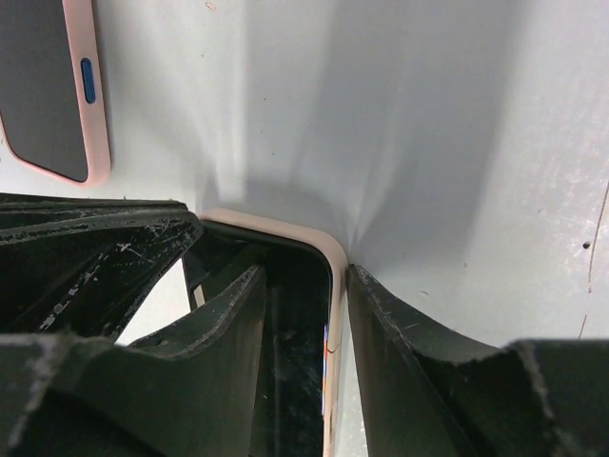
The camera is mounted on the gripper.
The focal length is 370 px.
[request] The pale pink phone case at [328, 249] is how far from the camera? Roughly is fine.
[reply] Maybe 149 millimetres.
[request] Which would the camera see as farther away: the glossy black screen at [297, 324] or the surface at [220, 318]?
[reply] The glossy black screen at [297, 324], it's more distant.
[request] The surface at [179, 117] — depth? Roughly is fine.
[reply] It's about 166 millimetres away.
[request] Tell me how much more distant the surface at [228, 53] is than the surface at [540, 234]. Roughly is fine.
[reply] The surface at [228, 53] is 26 millimetres farther back.
